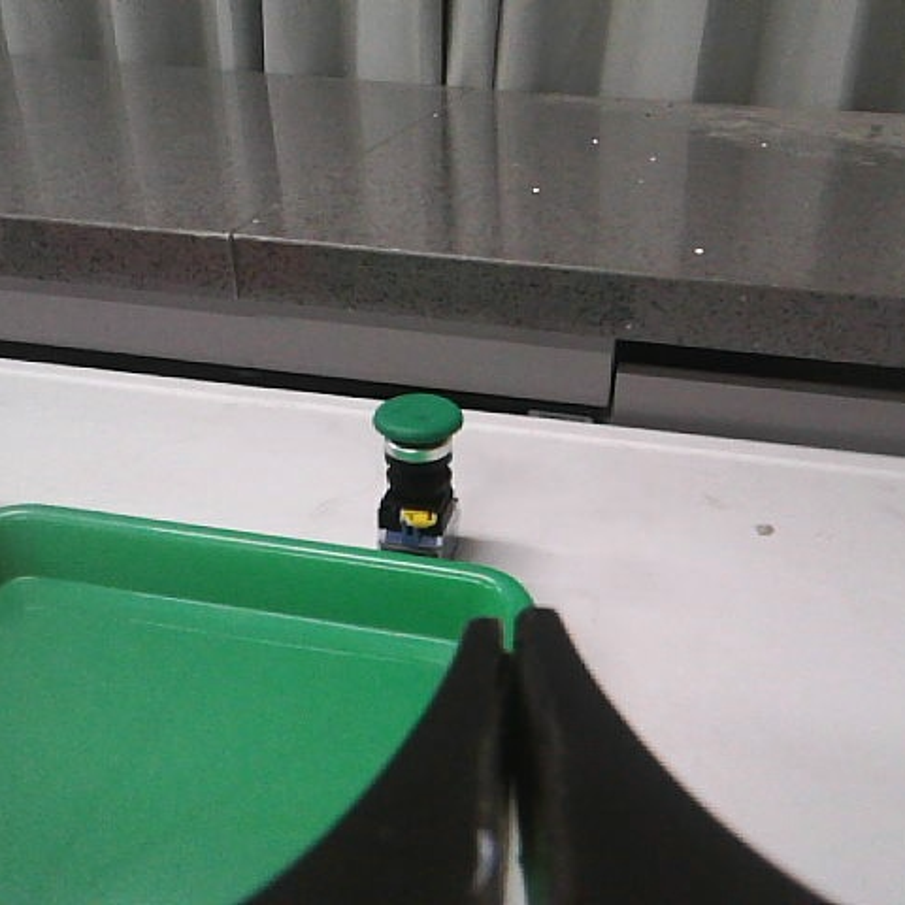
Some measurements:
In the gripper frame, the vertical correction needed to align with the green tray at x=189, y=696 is 14.5cm down.
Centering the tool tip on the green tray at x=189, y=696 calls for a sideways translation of 12.2cm to the left.
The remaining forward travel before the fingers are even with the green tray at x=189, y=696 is 19.4cm.
